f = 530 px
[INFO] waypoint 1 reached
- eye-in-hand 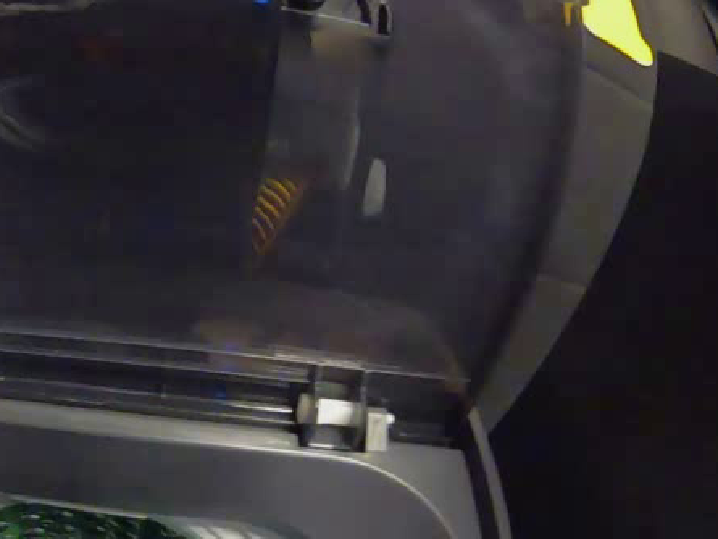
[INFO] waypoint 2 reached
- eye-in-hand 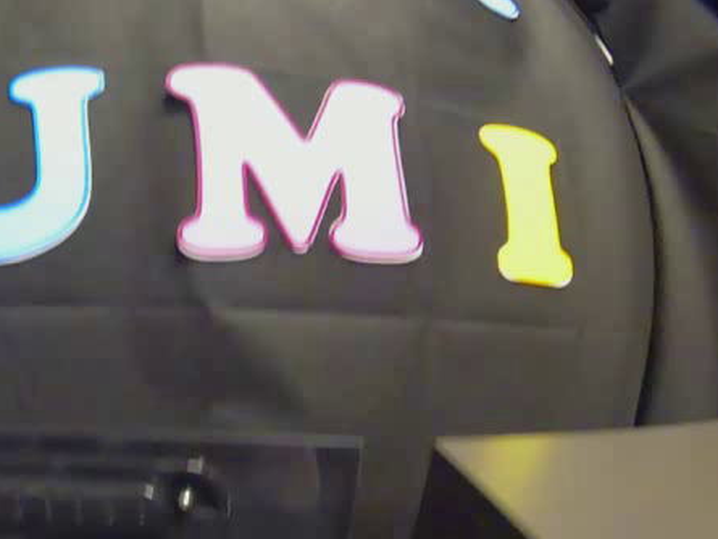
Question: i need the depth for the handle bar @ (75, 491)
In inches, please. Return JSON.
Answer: {"estimate_in": 9.6}

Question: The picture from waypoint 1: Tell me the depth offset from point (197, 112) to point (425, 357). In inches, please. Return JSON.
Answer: {"estimate_in": 2.8}

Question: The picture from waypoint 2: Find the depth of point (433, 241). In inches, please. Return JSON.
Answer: {"estimate_in": 31.7}

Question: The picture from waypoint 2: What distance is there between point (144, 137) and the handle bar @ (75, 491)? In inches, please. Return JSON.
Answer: {"estimate_in": 21.9}

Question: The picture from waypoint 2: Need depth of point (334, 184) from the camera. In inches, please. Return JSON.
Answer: {"estimate_in": 29.7}

